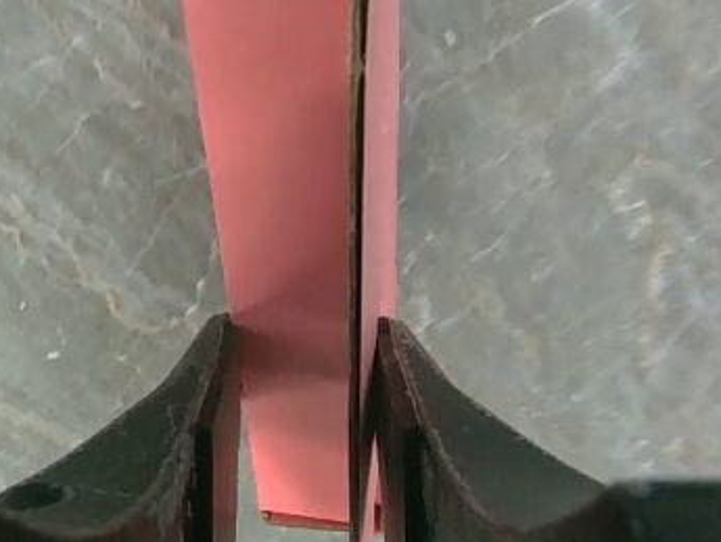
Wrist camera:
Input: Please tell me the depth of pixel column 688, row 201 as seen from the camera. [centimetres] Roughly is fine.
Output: 29
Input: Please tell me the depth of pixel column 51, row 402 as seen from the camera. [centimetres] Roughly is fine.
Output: 22
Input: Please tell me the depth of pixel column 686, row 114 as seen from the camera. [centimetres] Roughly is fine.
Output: 27
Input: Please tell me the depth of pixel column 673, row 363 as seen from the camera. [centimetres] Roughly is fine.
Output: 31
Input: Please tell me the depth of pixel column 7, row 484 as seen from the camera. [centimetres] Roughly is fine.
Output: 22
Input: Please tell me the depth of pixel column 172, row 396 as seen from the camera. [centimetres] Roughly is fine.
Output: 10
